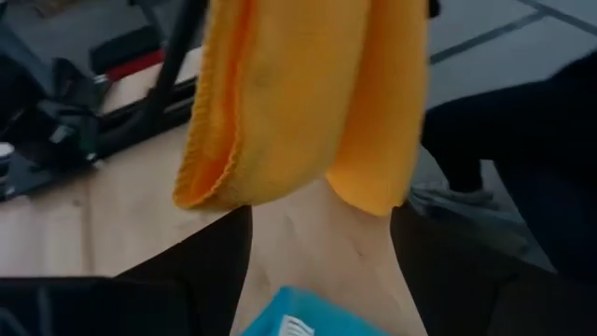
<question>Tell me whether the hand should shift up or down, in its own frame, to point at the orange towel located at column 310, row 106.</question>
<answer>up</answer>
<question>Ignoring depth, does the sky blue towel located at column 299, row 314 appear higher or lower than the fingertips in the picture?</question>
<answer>lower</answer>
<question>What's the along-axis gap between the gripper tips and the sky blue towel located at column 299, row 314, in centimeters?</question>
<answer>approx. 11.0 centimeters</answer>
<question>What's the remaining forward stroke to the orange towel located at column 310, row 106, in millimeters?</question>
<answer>approx. 9 millimeters</answer>
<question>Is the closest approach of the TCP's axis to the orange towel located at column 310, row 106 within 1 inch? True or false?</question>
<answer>false</answer>
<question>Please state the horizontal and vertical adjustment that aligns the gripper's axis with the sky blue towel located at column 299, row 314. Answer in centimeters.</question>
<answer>left by 1.1 centimeters / down by 15.4 centimeters</answer>
